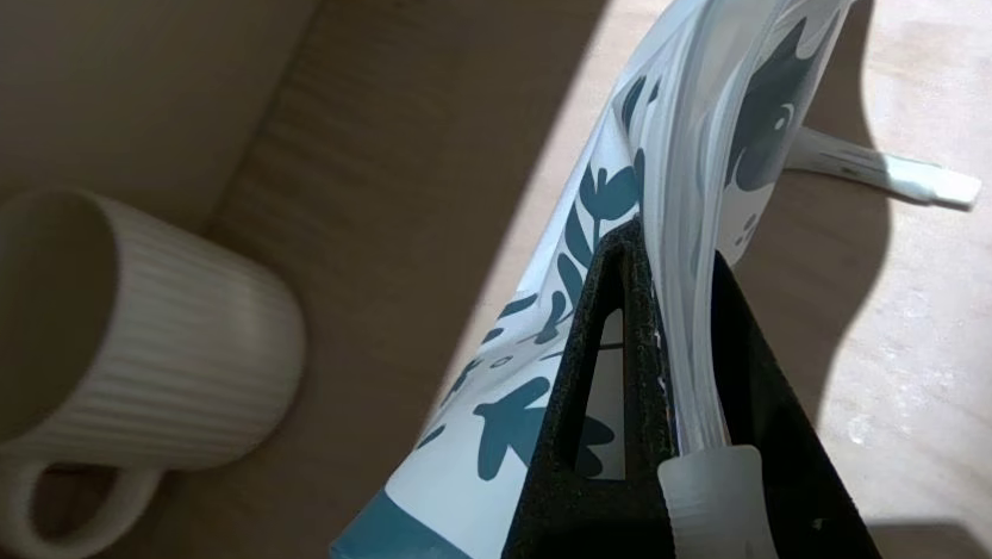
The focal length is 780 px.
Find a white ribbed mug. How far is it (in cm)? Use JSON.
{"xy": [113, 343], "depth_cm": 23.2}
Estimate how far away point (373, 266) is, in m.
0.33
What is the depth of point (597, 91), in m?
0.32
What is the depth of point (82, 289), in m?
0.29
